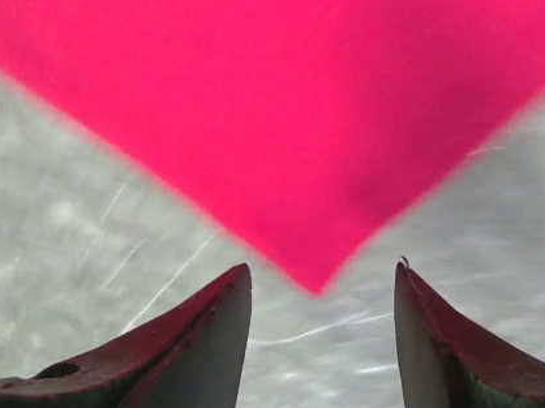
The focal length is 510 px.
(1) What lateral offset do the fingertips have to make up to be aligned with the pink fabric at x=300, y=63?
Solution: left by 0.9 centimetres
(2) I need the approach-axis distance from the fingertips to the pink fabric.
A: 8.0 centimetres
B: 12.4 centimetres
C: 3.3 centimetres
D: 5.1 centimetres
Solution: A: 8.0 centimetres
